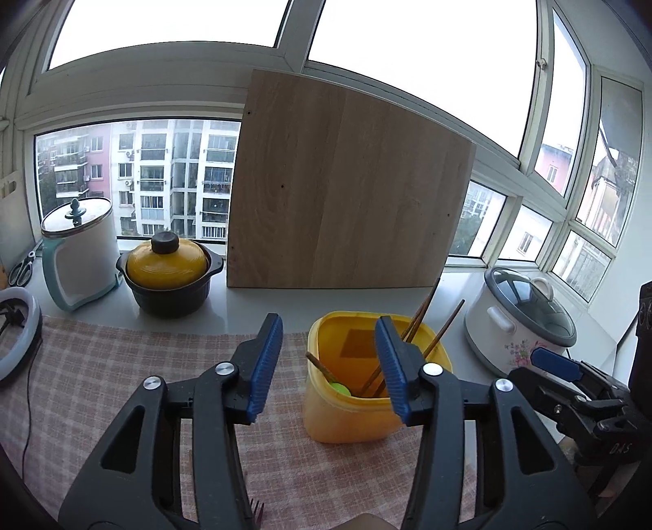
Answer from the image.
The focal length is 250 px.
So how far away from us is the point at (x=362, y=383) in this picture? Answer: Approx. 0.321 metres
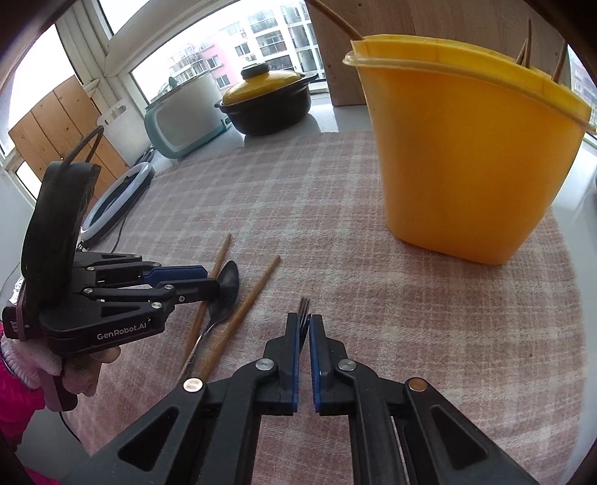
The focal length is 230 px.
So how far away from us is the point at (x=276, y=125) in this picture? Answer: Approx. 0.338 metres
